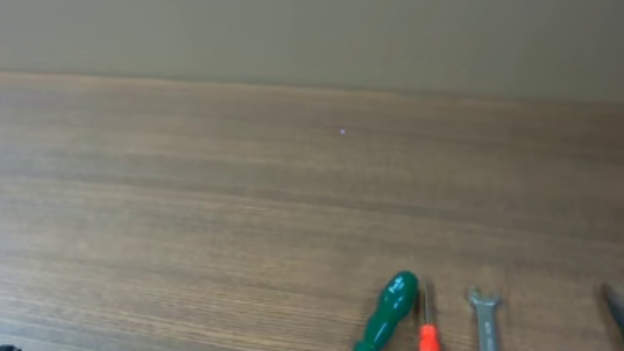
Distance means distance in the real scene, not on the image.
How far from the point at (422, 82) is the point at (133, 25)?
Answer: They're about 34 centimetres apart.
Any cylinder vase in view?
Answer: nope
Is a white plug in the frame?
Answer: nope
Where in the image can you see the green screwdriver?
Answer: (383, 330)
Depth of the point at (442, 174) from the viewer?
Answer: The depth is 47 centimetres.
